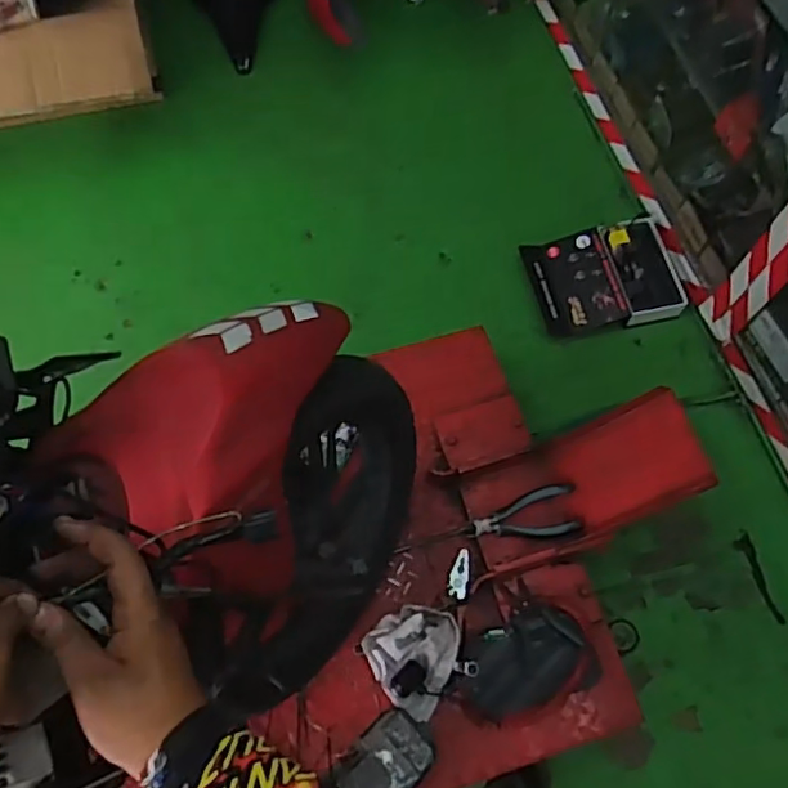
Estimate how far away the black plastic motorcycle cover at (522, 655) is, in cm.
109.5
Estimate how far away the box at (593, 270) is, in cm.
155.2
